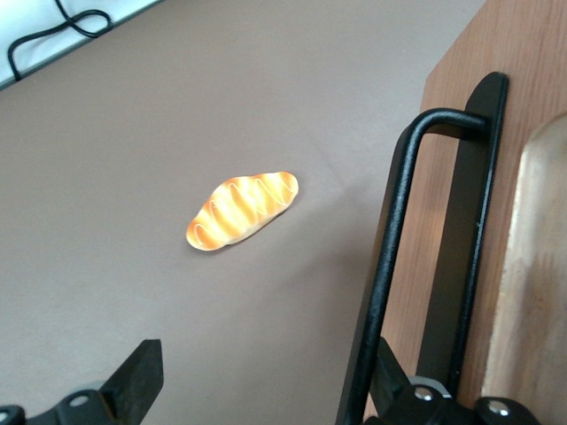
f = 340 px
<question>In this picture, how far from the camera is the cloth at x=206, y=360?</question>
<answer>Can't see any cloth.</answer>
